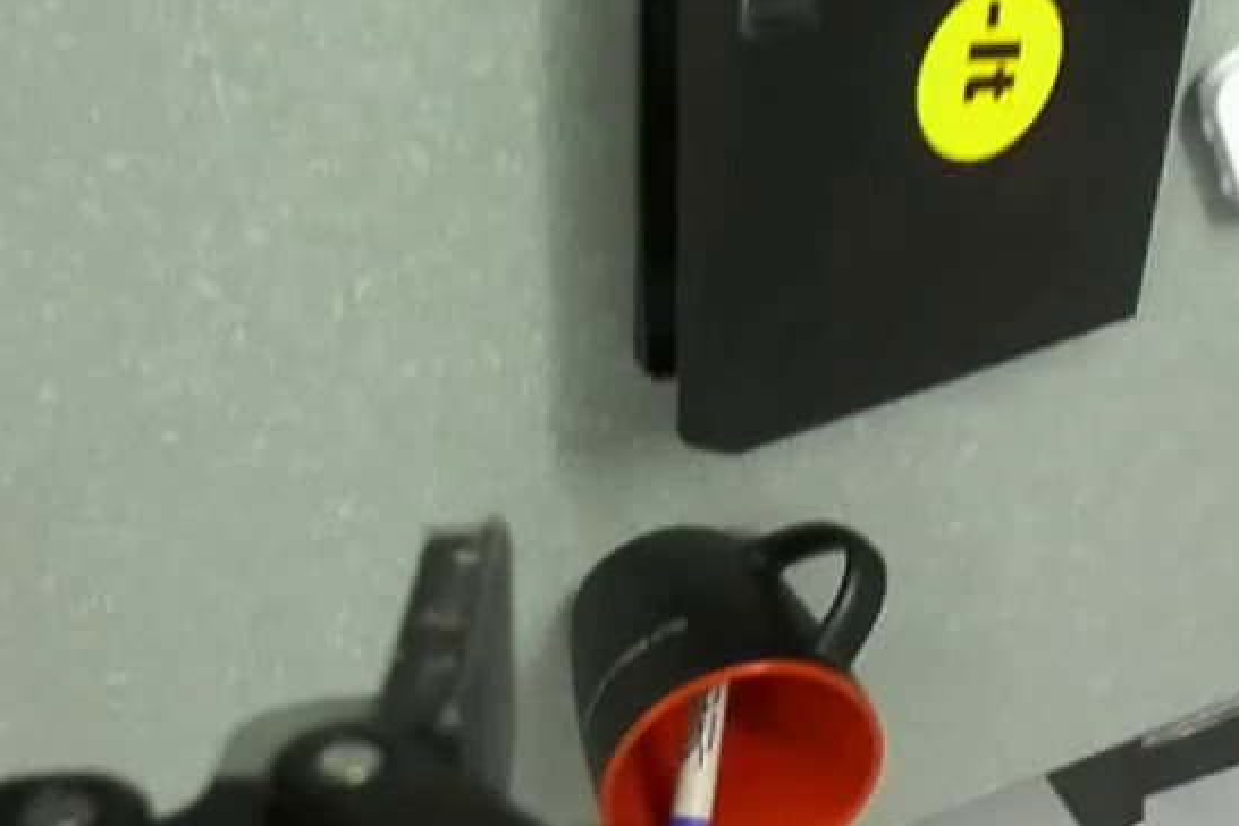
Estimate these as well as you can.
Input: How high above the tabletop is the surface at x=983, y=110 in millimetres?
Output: about 43 millimeters
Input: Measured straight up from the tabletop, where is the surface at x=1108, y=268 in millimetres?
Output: about 26 millimeters
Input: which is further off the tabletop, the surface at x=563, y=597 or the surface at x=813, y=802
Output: the surface at x=813, y=802
